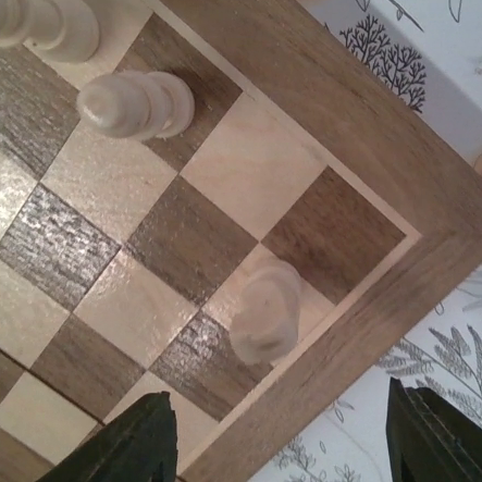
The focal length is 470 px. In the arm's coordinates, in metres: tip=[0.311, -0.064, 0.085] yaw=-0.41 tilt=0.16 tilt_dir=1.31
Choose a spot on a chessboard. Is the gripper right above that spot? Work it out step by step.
Chessboard: pixel (44, 249)
Going straight down, the gripper lands at: (297, 313)
Error right in the picture ~ -0.079 m
Error up in the picture ~ 0.020 m
Picture right, in the arm's axes = (cos(yaw), sin(yaw)) = (cos(-0.41), sin(-0.41)) = (0.917, -0.399)
Picture up, in the arm's axes = (-sin(yaw), cos(yaw)) = (0.399, 0.917)
Move = error right * picture right + error up * picture up = -0.079 * (0.917, -0.399) + 0.020 * (0.399, 0.917) = (-0.064, 0.050) m
New position = tip + move = (0.311, -0.064) + (-0.064, 0.050) = (0.247, -0.014) m
Length of the move = sqrt((-0.064)**2 + 0.050**2) = 0.081 m
Lined up (within 0.02 m)? 0.081 >= 0.02, so no
